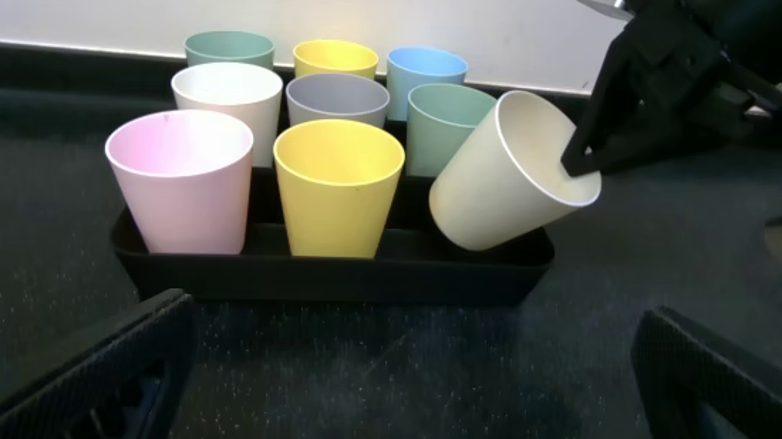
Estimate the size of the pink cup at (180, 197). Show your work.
Physical size: about 8.8 cm
Edges: (180, 110), (180, 253)
Apparent size = 253 - 110 = 143 px
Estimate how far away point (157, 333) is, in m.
0.091
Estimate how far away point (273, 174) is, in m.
0.327
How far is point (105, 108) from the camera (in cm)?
46.3
